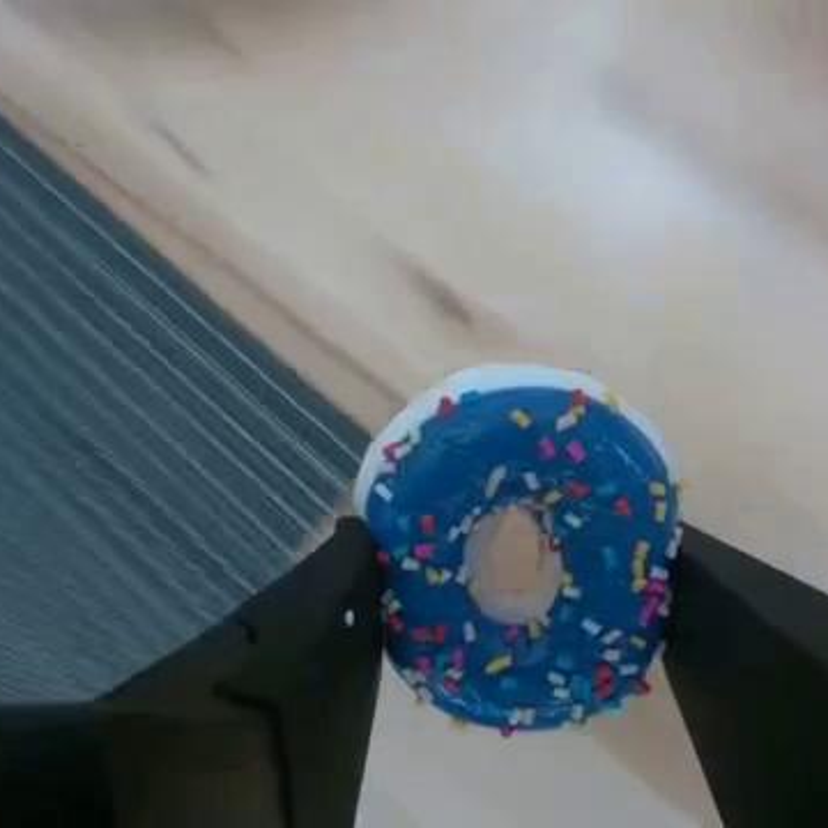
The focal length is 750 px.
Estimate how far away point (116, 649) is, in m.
0.19
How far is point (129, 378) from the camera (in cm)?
18.7
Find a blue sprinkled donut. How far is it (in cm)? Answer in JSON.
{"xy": [516, 553], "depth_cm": 9.6}
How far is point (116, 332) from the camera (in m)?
0.19
